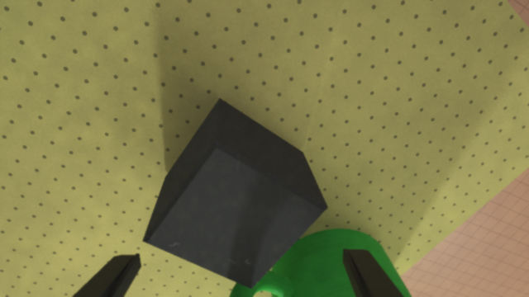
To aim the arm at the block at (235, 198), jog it 0.002 metres left and 0.021 metres up.
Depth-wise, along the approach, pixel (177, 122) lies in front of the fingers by 0.047 metres.
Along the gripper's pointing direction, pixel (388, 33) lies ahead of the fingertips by 0.049 metres.
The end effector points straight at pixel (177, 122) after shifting 0.032 metres left and 0.039 metres up.
